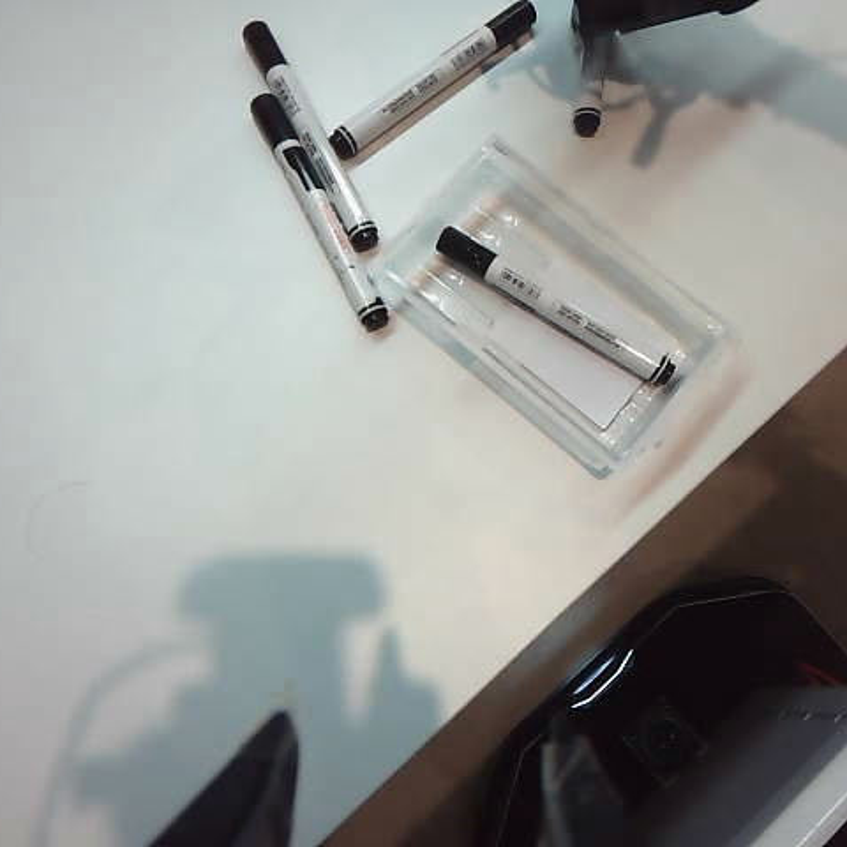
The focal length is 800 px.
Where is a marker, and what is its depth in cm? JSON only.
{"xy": [267, 113], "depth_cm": 43.9}
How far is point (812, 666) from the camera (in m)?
1.06
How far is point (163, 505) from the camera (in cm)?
40.2
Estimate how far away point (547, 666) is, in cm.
111.0
